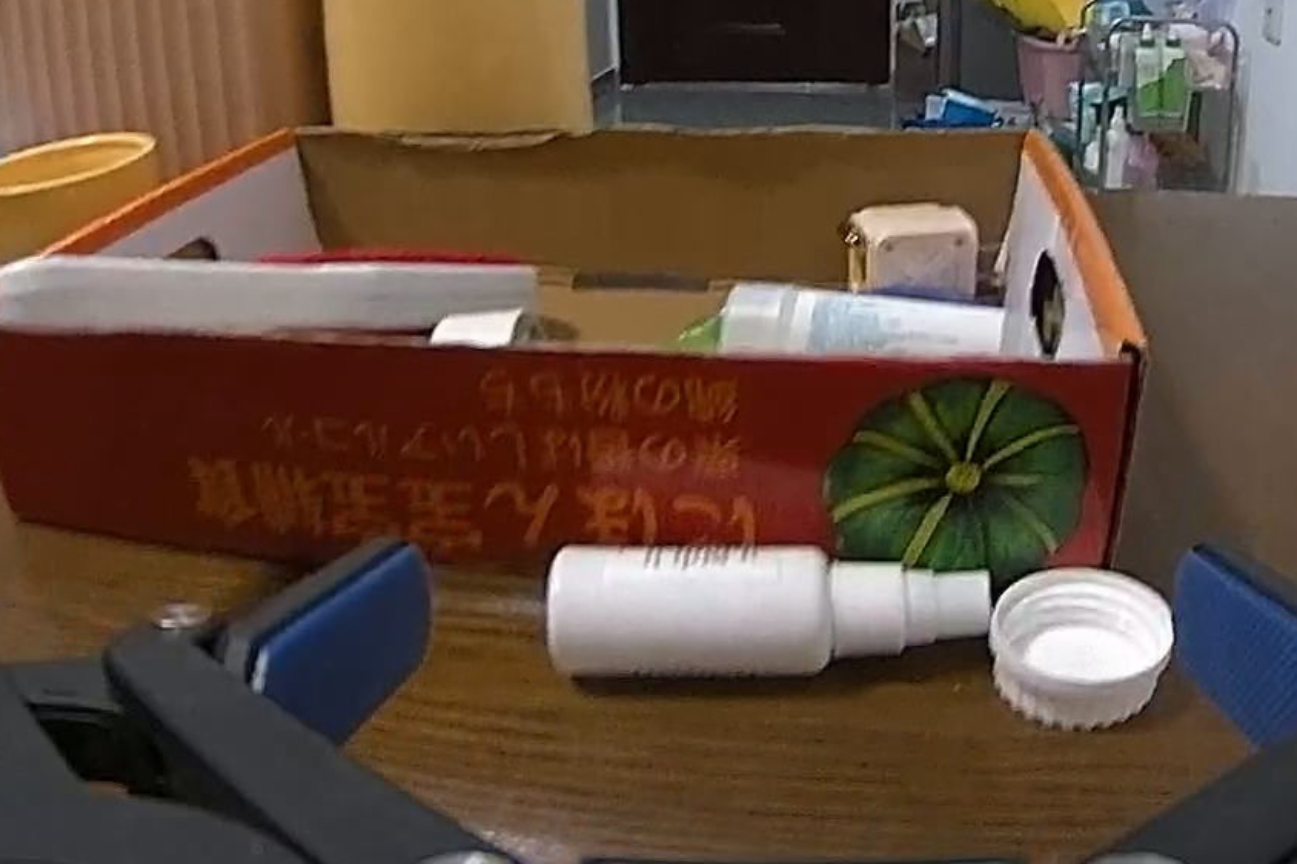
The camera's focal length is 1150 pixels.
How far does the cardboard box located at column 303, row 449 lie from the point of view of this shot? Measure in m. 0.262 m
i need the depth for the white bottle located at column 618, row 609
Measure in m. 0.233 m
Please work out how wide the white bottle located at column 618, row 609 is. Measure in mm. 28 mm
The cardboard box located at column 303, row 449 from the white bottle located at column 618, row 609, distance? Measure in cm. 9.3 cm
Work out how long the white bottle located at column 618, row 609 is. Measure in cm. 9.6 cm
